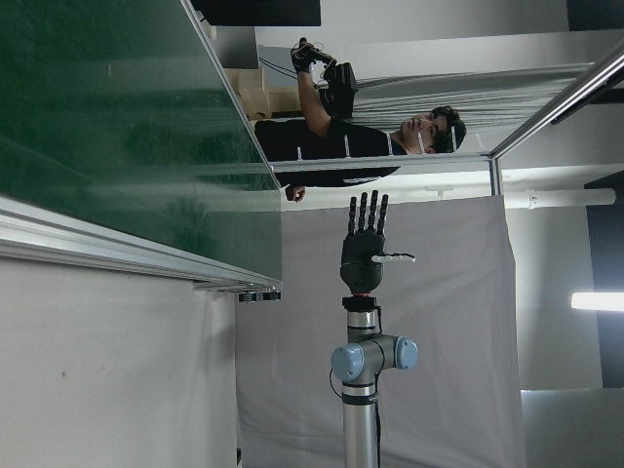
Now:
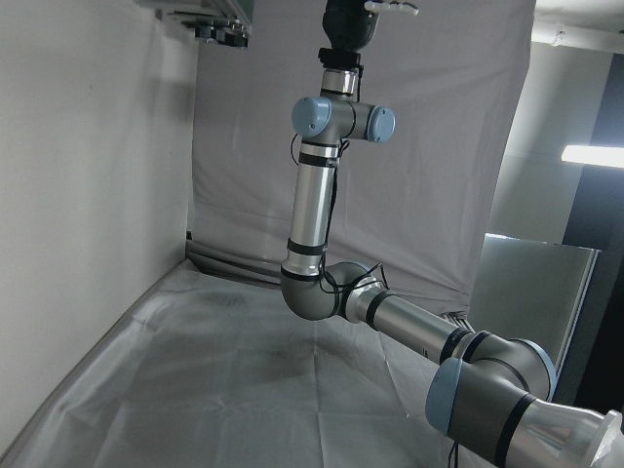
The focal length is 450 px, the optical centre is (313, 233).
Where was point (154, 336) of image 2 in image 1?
out of view
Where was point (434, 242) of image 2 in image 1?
[476, 436]
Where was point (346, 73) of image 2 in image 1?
[367, 313]
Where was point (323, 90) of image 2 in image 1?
[349, 327]
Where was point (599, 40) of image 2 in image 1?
[569, 198]
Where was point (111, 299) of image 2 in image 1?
out of view
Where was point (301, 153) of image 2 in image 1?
[343, 393]
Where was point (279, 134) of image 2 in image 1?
[312, 355]
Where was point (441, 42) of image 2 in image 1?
[436, 257]
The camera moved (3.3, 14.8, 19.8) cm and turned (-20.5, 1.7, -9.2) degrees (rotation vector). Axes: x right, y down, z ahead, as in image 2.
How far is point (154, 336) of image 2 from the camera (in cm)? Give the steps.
Match in image 1: out of view, so can't triangulate
Estimated depth ≈ 101.3 cm
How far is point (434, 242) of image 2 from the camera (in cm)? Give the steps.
Match in image 1: (476, 436)
Lens distortion: small
With the camera's turn undone = (476, 436) rotated by (20.5, -1.7, 9.2) degrees = (428, 282)
Disparity in y = 282 − 242 = 40 px
Pixels from centre = 282 − 233 = 49 px
Depth = (focal length × move down − pixels from centre × move ahead) ÷ disparity = (450 × 14.8 − 49 × 19.8) ÷ 40 = (6660 − 970.2) ÷ 40 = 5689.8 ÷ 40 = 142.2 cm
